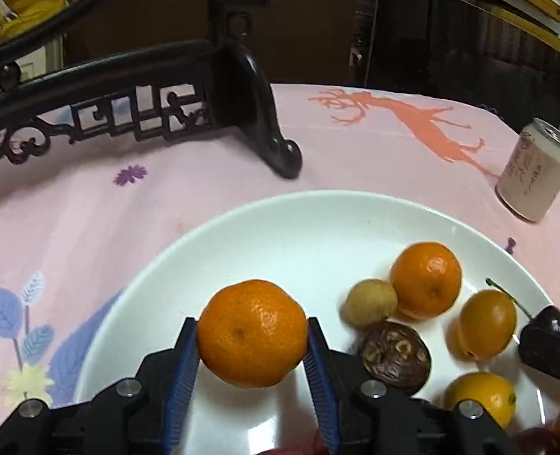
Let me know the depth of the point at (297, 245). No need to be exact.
18cm
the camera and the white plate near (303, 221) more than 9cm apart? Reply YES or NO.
YES
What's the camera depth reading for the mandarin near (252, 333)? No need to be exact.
10cm
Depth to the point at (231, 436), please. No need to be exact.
12cm
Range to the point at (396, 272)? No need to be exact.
16cm
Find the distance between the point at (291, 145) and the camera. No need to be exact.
25cm
